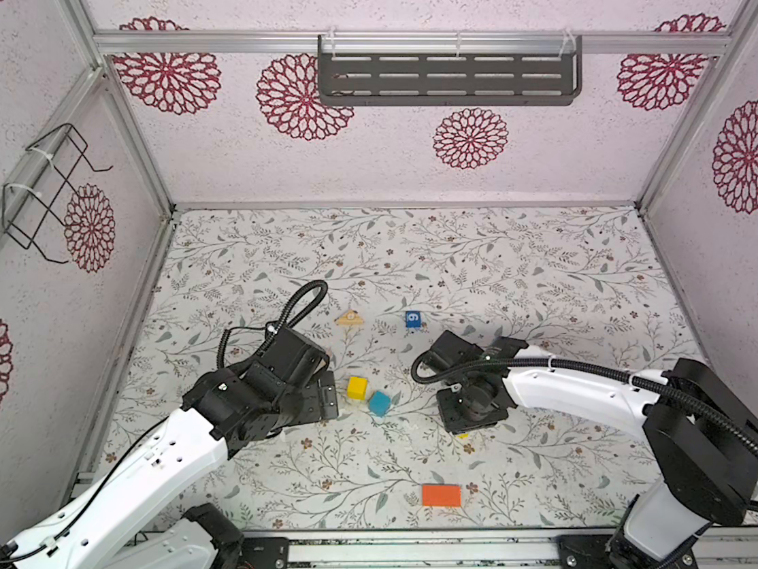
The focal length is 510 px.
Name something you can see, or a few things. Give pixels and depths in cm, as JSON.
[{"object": "teal wood cube", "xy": [379, 403], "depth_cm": 92.4}, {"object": "orange rectangular wood block", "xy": [432, 495], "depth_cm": 82.0}, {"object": "yellow wood cube", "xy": [357, 387], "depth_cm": 91.3}]
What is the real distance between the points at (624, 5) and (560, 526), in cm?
90.1
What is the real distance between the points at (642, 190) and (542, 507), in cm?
81.3
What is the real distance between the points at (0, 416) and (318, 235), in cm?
66.1
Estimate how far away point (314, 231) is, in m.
1.191
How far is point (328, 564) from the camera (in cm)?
76.8
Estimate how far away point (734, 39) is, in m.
0.935
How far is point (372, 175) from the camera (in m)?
1.222
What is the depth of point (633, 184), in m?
1.252
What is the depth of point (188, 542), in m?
0.616
